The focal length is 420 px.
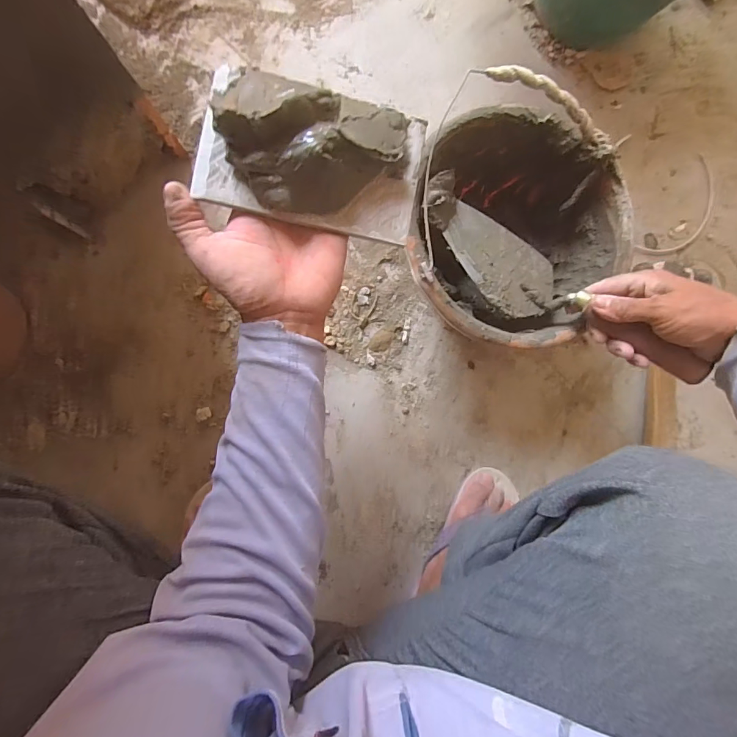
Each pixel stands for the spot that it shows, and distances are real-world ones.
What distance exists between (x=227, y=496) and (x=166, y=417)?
32.7cm

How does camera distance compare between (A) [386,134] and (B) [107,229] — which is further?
(B) [107,229]

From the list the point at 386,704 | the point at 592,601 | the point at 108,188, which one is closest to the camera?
the point at 592,601

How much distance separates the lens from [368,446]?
0.584 metres

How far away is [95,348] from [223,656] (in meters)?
0.462

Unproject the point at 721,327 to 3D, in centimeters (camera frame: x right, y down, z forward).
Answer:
(27.6, -3.3, 31.4)

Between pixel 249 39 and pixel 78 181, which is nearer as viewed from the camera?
pixel 78 181

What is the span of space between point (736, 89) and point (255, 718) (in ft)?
3.141

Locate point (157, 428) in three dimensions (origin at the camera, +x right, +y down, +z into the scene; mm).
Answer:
(-272, 75, 564)

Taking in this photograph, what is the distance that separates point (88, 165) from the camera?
48.4 centimetres

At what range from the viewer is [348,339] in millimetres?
581

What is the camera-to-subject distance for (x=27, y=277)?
0.543 m

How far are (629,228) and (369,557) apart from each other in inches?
20.02

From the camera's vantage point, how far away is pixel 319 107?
25.2 cm

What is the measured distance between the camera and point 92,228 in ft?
1.841

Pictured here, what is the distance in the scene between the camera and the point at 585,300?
39.1 cm

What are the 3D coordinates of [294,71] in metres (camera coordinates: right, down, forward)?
(-0.107, -0.436, 0.581)

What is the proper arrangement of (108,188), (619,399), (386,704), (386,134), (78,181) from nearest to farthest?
1. (386,704)
2. (386,134)
3. (78,181)
4. (108,188)
5. (619,399)

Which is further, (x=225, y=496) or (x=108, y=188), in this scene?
(x=108, y=188)

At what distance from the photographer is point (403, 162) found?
0.294 metres

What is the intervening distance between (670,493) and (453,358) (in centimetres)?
39.3

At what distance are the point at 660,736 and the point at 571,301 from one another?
0.316 m

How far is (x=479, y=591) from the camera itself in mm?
293
